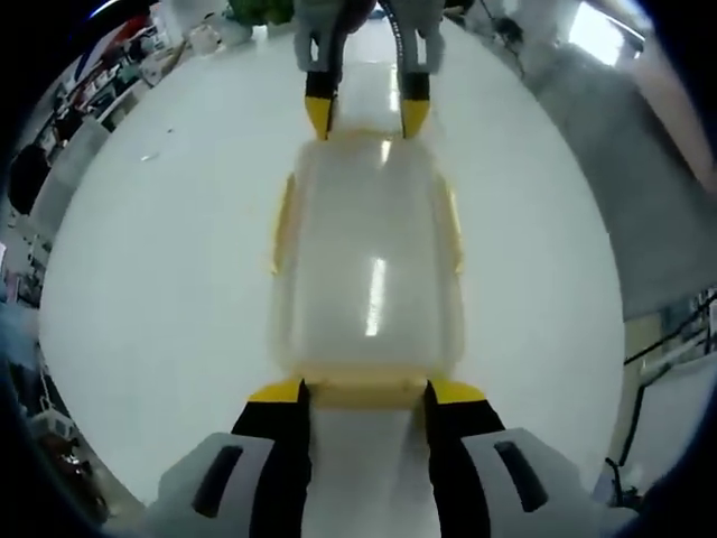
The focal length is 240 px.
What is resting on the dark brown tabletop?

The tabletop is white, not brown; a clear container is on it.

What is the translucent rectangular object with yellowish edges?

A plastic container

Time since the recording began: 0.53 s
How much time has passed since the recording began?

0.53 s

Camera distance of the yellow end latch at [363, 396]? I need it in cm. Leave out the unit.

11

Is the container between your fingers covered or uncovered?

It appears to be covered with a lid.

